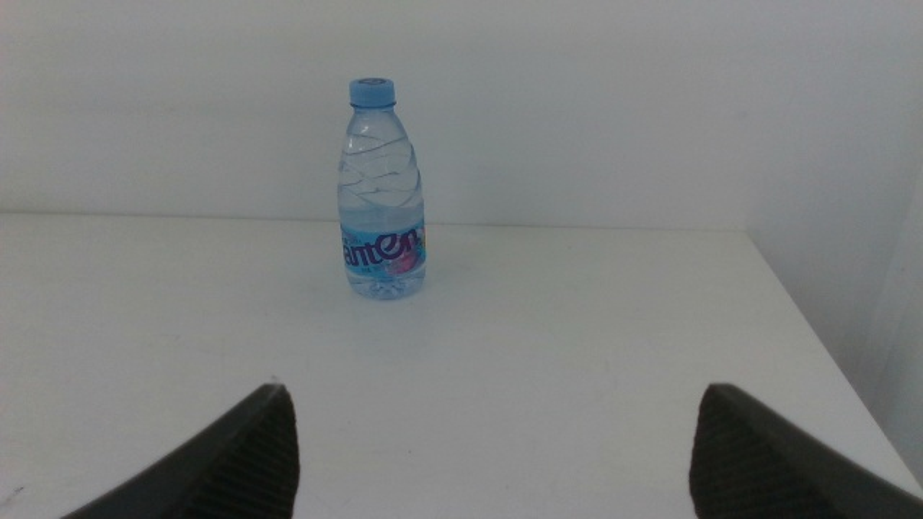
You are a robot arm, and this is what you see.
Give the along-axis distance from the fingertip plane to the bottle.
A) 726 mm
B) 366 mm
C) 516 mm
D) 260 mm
B
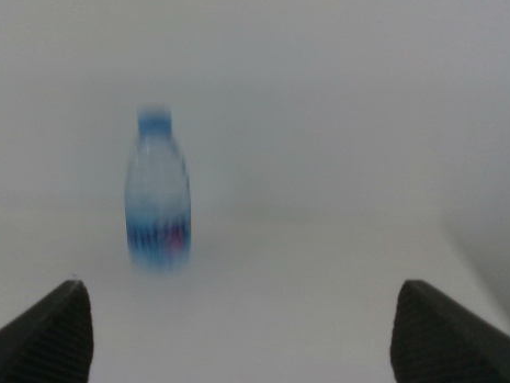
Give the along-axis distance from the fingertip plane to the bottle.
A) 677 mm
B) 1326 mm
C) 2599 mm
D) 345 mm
D
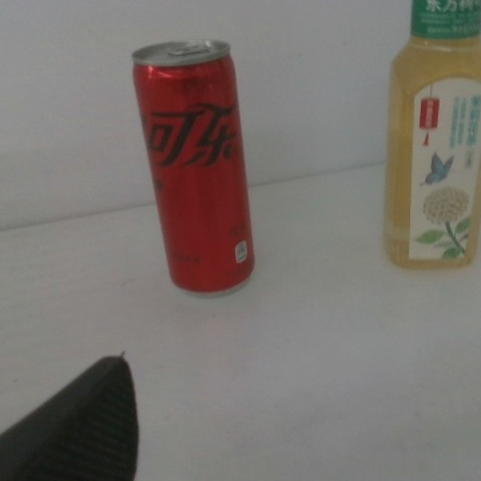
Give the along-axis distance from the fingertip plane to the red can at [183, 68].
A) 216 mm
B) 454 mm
A
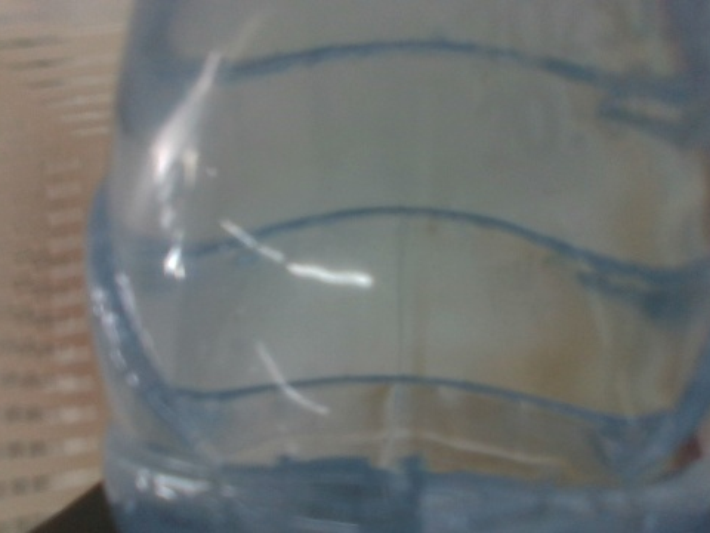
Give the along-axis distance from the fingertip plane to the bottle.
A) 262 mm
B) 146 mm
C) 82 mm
B
